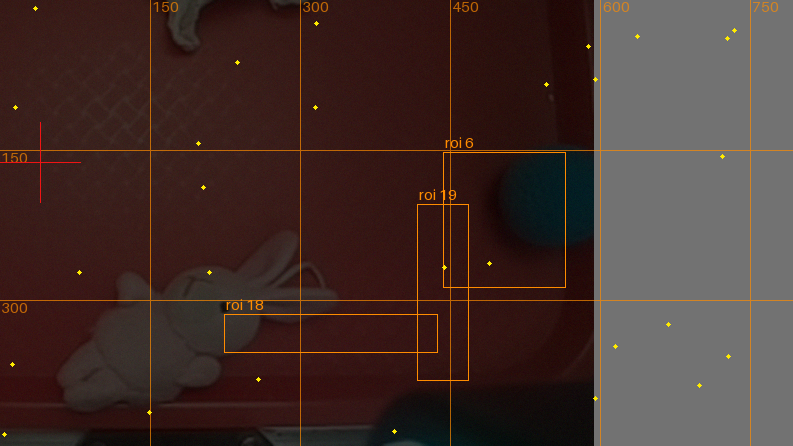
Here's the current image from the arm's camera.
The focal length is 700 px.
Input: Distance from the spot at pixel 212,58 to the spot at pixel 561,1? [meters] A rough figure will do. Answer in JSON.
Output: {"result_m": 0.16}
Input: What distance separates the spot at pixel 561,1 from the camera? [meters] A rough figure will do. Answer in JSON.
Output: {"result_m": 0.33}
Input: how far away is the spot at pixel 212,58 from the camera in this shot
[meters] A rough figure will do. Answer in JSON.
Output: {"result_m": 0.29}
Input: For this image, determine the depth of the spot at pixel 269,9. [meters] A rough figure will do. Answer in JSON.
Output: {"result_m": 0.30}
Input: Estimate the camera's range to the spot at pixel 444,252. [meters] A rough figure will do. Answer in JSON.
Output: {"result_m": 0.31}
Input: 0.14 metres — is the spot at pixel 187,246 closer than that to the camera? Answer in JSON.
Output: {"result": false}
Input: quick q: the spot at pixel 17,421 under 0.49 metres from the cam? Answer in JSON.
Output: {"result": true}
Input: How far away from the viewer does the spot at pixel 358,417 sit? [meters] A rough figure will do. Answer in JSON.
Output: {"result_m": 0.29}
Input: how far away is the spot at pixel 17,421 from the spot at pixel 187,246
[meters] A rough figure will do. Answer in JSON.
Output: {"result_m": 0.10}
